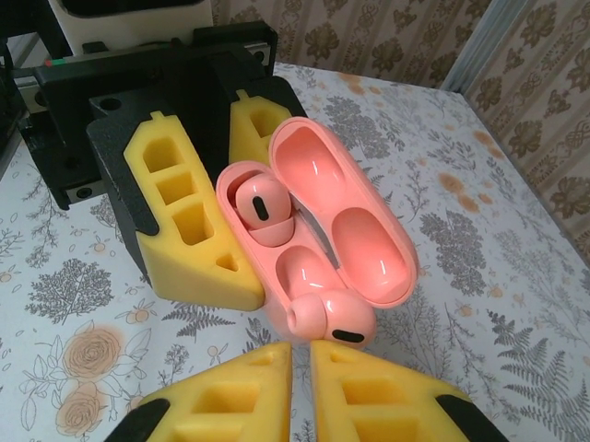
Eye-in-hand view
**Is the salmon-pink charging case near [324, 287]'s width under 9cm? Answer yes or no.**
Yes

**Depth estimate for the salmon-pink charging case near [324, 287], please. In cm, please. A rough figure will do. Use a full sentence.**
From the lens, the salmon-pink charging case near [324, 287] is about 10cm away.

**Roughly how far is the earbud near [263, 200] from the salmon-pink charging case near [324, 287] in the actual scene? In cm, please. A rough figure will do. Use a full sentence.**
The earbud near [263, 200] and the salmon-pink charging case near [324, 287] are 3cm apart.

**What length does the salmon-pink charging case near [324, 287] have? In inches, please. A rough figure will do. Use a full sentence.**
The real-world length of the salmon-pink charging case near [324, 287] comes to approximately 2in.

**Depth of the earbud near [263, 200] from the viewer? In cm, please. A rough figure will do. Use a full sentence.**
The distance from the camera to the earbud near [263, 200] is 10cm.

